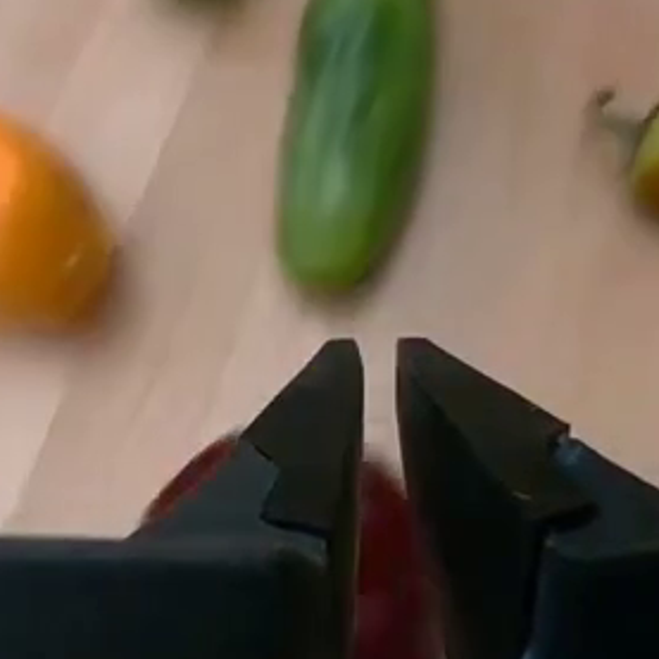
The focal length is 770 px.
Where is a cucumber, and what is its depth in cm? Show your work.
Position in the image: (365, 84)
Opposite edges: (295, 74), (428, 97)
Apparent size = √((428 - 295)² + (97 - 74)²) = 135 px
True size ≈ 4.3 cm
Depth = focal length × true size / apparent size = 770 × 4.3 / 135 = 24.5 cm
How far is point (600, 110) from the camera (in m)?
0.25
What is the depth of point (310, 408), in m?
0.08
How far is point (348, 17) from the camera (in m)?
0.24
